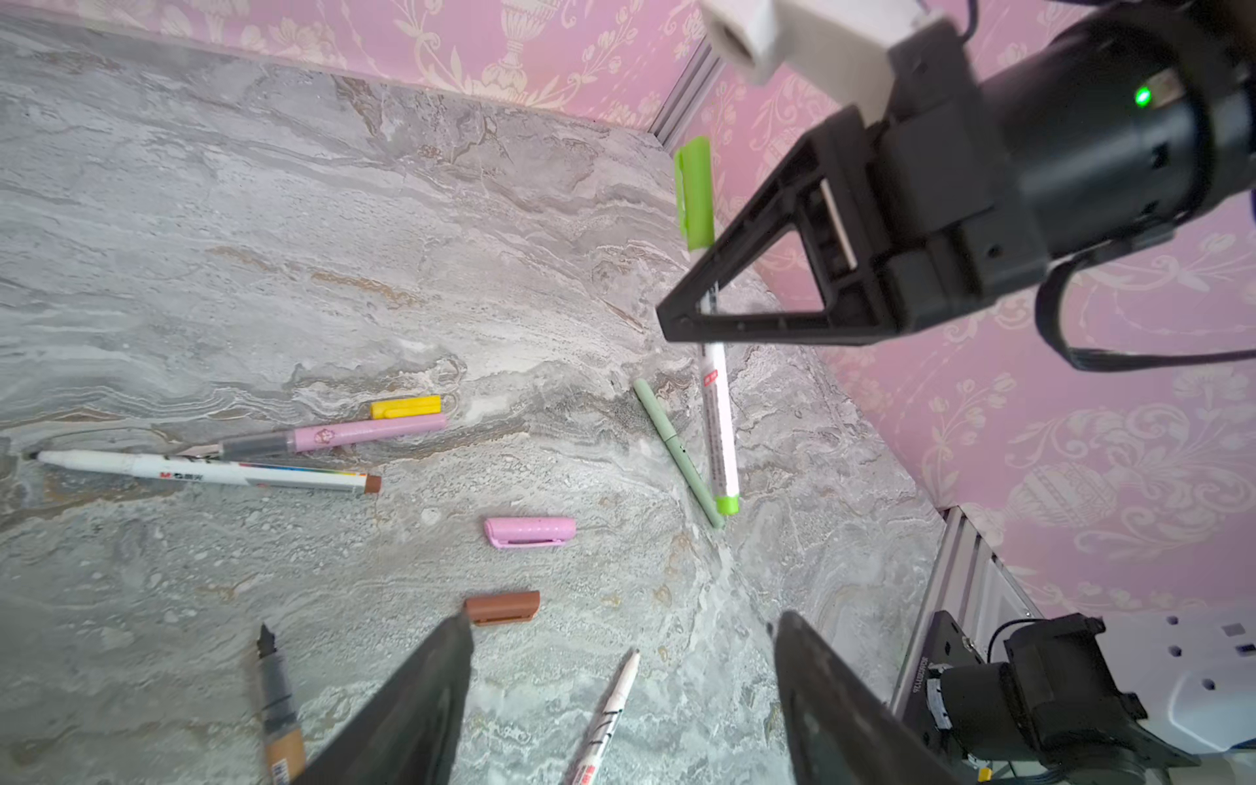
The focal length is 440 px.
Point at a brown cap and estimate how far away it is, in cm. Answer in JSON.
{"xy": [499, 609], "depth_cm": 24.6}
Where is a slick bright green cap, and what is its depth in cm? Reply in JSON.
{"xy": [695, 203], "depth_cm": 17.8}
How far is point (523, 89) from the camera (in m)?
0.575
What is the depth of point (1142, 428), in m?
0.497
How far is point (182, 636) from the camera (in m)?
0.186
